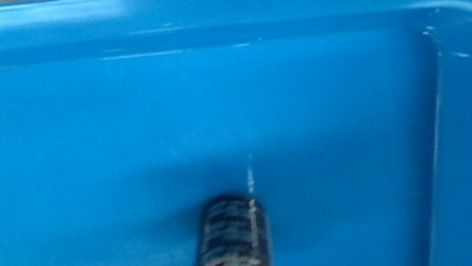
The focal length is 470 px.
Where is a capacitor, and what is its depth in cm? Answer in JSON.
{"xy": [234, 261], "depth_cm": 15.6}
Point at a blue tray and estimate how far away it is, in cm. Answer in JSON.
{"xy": [41, 140], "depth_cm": 18.7}
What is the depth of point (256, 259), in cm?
15.7
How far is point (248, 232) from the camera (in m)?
0.171
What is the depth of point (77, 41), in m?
0.146
